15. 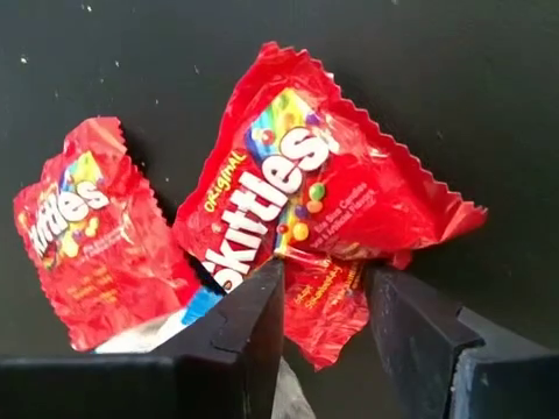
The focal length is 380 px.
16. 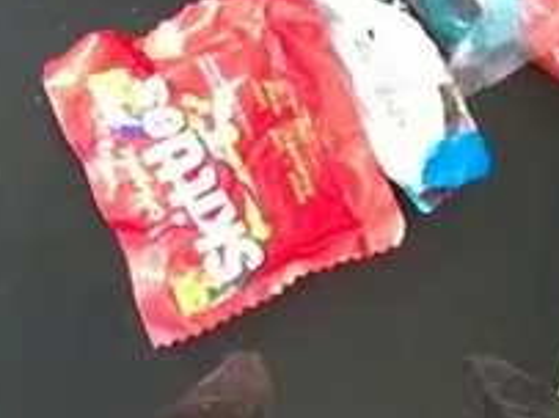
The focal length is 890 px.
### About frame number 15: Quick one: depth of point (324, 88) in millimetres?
Estimated at 93mm.

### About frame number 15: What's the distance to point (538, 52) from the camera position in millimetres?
Somewhere near 82mm.

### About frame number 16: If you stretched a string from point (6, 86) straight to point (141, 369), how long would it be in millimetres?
79mm

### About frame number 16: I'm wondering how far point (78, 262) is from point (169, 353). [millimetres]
Straight line: 33mm.

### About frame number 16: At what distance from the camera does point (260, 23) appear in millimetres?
Around 233mm.

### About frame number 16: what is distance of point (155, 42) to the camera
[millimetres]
Somewhere near 233mm.

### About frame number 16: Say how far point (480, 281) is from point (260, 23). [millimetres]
It comes to 96mm.

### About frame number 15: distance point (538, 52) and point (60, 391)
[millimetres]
Roughly 106mm.

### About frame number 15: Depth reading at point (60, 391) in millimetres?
Its depth is about 36mm.

